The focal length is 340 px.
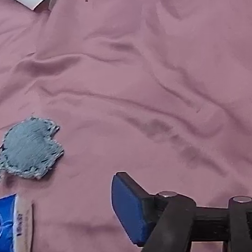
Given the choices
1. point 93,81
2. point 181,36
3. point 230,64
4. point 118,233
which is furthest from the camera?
point 93,81

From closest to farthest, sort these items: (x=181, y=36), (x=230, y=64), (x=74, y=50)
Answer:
(x=230, y=64), (x=181, y=36), (x=74, y=50)

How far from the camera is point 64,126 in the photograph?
284mm

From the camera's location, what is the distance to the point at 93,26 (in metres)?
0.333

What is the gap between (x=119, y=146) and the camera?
0.250 metres

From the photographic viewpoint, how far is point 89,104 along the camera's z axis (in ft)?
0.936

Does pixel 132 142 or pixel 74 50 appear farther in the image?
pixel 74 50

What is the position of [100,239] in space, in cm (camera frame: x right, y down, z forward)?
(-1.5, 7.5, 21.9)

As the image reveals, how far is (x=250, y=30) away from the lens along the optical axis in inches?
9.85

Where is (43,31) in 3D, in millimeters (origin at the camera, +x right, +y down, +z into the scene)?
(-91, -106, 369)

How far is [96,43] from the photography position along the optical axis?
1.044 ft

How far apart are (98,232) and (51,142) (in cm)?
8.7

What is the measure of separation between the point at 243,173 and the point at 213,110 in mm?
58

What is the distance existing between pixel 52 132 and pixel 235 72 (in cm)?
15.2

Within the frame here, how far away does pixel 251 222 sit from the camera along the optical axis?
3.54 inches

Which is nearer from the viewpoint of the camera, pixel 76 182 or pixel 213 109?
pixel 213 109

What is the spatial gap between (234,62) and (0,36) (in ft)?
0.972

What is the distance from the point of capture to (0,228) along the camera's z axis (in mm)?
233

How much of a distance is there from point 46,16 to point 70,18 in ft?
0.163

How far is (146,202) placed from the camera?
0.102m

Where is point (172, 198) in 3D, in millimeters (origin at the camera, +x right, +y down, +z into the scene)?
(14, 21, 99)

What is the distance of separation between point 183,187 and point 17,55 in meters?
0.253
